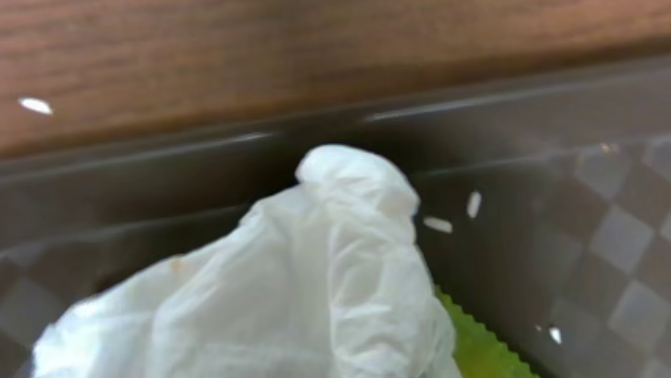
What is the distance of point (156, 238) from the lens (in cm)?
11.6

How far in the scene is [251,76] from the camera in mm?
128

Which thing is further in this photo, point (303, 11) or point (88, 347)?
point (303, 11)

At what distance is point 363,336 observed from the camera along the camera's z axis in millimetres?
83

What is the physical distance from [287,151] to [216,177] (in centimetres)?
1.7

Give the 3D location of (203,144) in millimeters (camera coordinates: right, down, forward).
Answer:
(-30, -10, 122)

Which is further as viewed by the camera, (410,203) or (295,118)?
(295,118)

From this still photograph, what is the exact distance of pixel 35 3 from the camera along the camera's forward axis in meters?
0.135

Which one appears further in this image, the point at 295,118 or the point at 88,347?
the point at 295,118

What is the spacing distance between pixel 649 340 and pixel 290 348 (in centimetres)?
8.0

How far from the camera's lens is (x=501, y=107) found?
0.122 meters

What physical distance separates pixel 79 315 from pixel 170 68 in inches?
2.41

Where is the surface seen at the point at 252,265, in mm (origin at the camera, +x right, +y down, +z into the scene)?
(-15, 15, 98)

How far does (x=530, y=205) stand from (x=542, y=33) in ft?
0.150

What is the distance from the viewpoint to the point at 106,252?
0.380ft

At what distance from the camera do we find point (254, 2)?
0.133 meters

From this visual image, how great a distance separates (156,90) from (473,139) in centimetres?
7.7

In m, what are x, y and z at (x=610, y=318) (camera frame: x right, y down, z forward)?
(0.062, 0.029, 0.108)

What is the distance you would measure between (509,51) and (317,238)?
0.233 ft

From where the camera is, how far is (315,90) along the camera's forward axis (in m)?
0.127

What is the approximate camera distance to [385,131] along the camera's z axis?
4.76 inches
